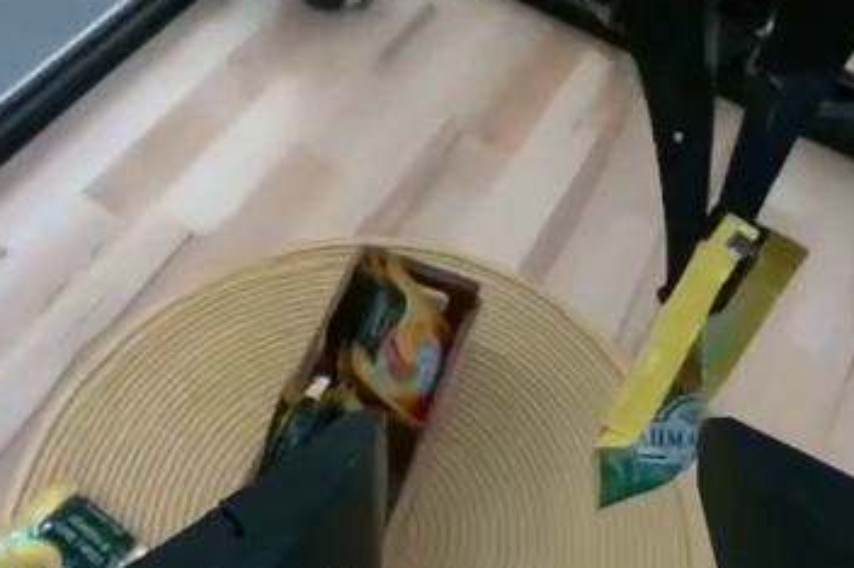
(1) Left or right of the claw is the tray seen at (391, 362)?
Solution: left
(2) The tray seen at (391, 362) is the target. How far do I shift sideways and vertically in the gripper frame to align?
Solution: Left 2.2 in, down 4.1 in
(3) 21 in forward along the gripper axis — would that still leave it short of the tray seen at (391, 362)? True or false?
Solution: False
